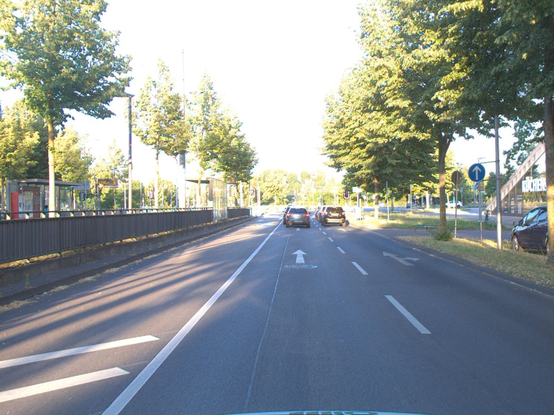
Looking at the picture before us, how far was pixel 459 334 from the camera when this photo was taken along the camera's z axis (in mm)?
6719

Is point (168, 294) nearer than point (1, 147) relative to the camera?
Yes

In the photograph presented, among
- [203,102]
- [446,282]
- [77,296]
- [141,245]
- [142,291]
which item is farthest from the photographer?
[203,102]

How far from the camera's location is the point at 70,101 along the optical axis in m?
13.2

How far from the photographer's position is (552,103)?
1266 centimetres

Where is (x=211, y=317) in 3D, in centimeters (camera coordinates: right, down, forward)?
(-91, 145, 777)

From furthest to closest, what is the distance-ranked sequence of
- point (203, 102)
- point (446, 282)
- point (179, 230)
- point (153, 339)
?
point (203, 102) → point (179, 230) → point (446, 282) → point (153, 339)

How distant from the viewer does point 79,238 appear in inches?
530

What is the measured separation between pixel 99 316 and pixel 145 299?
1364mm

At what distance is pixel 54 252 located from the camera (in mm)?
12083

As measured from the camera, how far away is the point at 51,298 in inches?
374

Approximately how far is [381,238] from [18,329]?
21.5 m

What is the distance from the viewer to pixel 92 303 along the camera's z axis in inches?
355

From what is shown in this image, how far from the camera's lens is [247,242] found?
23.9 metres

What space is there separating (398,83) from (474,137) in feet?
16.9

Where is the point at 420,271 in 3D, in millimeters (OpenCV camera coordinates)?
(3458, 1483, 13298)

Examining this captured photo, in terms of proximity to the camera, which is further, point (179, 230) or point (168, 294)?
point (179, 230)

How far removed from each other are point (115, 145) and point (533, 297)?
48.3 metres

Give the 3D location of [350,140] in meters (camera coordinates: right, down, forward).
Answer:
(5.42, -4.69, 40.90)

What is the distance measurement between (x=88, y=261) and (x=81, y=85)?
3.90m

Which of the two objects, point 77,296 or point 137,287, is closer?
point 77,296

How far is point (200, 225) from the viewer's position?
3040cm

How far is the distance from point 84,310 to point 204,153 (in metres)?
24.7
